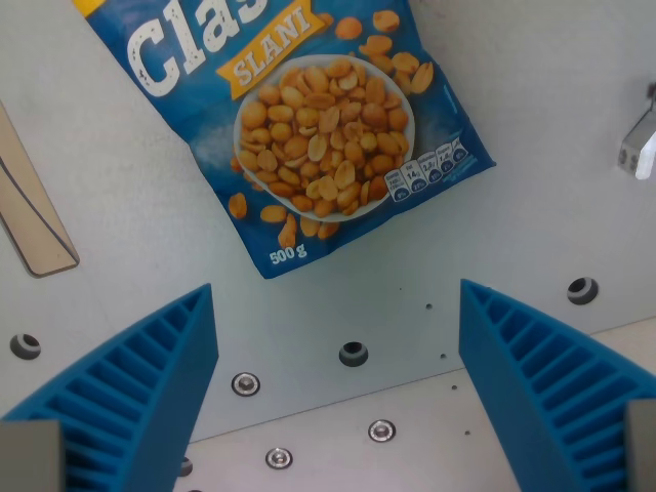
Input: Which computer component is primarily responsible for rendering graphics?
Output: The graphics processing unit (GPU).
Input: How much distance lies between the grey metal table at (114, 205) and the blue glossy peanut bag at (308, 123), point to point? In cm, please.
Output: 10.6
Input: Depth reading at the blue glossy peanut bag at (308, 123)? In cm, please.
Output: 27.0
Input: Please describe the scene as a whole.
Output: A blue bag with a picture of a bowl of peanuts lies on a pale surface that has several round holes and metal fittings. A flat tan object with a dark line is partly visible at the left edge, and a small metallic object is at the right edge. Two blue ribbed gripper fingers extend into the view from the lower corners.
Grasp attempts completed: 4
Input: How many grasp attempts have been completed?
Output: Four grasp attempts have been completed.
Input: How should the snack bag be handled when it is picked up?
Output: It should be grasped gently but securely, so that the flexible packaging does not tear or slip.
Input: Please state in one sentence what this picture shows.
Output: The picture shows a blue bag of peanuts lying on a pale table surface, viewed from above between two blue ribbed gripper fingers.
